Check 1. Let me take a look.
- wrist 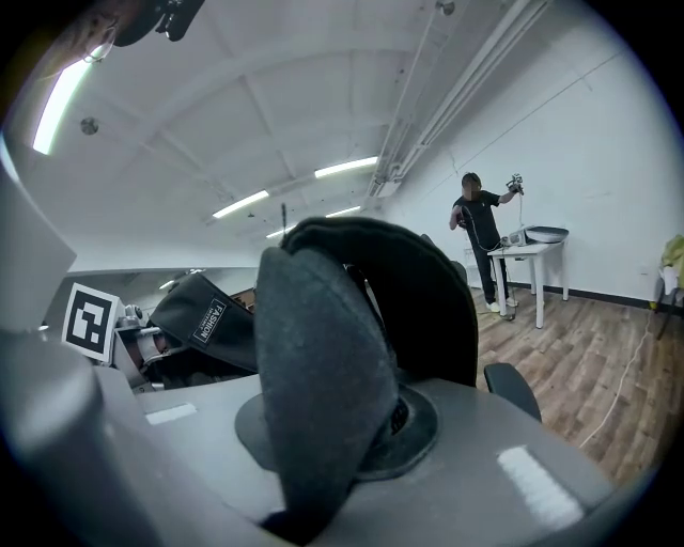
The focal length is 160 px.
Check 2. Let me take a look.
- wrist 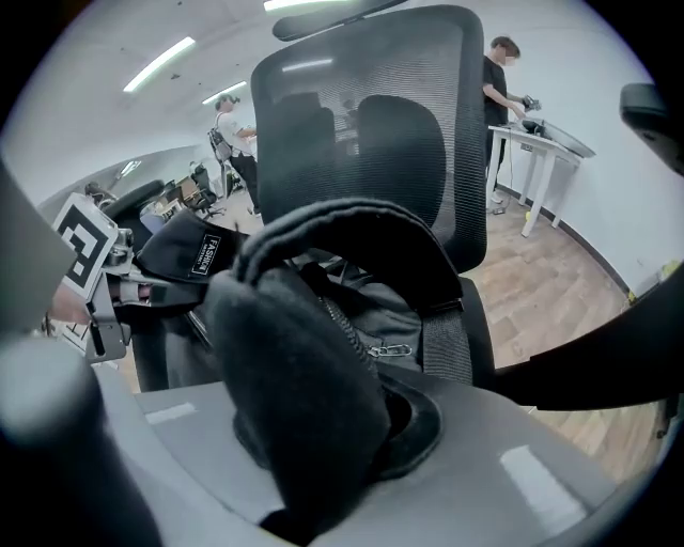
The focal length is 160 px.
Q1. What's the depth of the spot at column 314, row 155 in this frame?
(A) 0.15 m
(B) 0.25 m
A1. B

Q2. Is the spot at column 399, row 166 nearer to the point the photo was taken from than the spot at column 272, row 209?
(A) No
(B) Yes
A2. B

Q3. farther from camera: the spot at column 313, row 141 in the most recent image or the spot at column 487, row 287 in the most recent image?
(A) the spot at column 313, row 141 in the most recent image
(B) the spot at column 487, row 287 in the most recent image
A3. B

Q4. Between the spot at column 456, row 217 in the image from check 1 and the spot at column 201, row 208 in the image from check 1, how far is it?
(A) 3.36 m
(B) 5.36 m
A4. B

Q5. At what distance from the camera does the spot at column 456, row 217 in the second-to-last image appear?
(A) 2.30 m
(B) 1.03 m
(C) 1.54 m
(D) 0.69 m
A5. C

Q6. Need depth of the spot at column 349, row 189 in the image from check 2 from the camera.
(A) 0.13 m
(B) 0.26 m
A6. B

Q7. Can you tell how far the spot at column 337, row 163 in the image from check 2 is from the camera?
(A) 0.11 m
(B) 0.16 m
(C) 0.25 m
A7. C

